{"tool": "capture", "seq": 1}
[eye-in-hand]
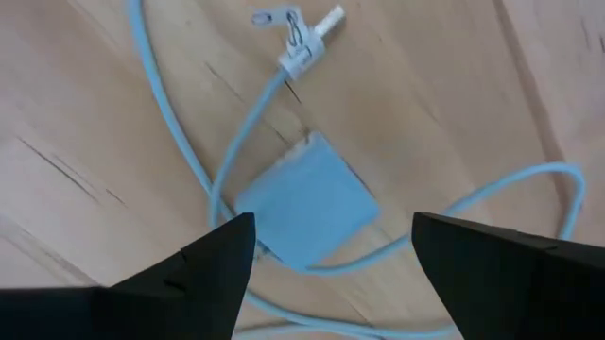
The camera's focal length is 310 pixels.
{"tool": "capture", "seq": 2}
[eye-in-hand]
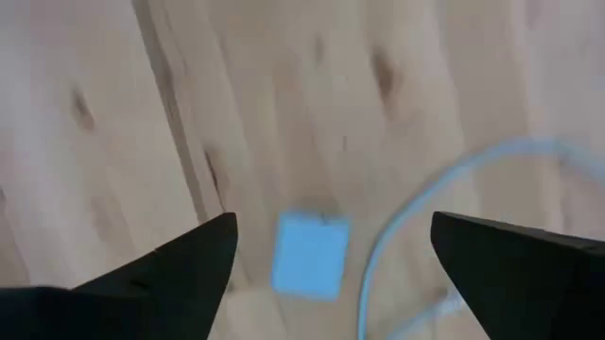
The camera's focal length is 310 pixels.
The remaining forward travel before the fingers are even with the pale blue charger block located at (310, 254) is 3.8 cm.
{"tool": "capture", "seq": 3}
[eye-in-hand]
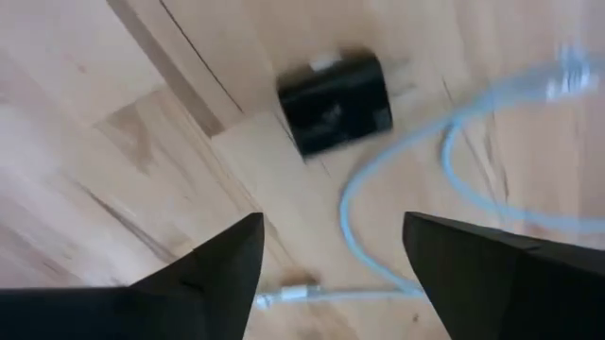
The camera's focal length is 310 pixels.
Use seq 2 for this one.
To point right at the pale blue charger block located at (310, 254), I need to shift 0.8 cm to the left and 4.0 cm down.
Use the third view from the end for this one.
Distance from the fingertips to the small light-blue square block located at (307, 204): 2.8 cm.
